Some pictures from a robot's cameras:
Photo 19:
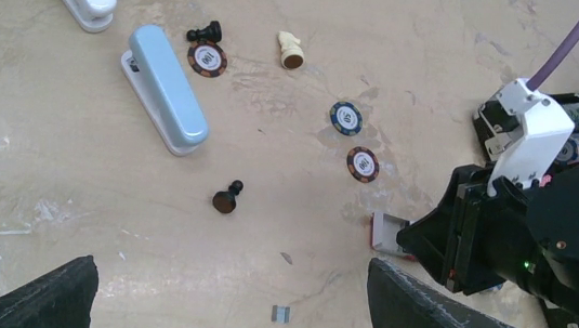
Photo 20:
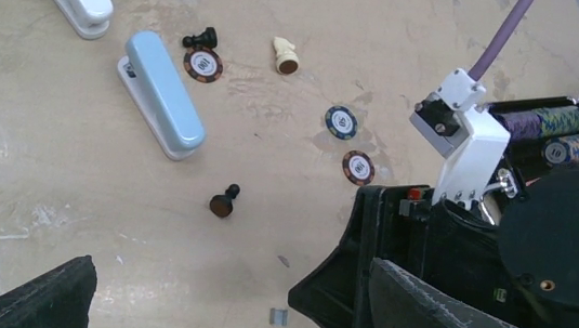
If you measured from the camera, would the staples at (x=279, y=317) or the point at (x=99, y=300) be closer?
The point at (x=99, y=300).

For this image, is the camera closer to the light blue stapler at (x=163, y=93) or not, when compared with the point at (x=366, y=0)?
Yep.

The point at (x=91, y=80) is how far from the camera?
Roughly 15.7 inches.

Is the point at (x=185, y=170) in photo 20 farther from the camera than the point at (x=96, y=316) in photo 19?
Yep.

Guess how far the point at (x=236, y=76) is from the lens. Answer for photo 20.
Roughly 18.7 inches.

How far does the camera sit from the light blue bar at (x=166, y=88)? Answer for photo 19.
Roughly 14.6 inches.

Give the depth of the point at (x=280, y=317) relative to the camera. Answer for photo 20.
Roughly 15.9 inches.

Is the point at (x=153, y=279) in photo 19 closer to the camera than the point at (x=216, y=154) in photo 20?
Yep.

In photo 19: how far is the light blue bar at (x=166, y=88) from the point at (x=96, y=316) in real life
Roughly 7.3 inches.

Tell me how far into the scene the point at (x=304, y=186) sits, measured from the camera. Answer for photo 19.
Roughly 18.1 inches.

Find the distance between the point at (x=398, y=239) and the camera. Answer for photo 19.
Roughly 16.6 inches.

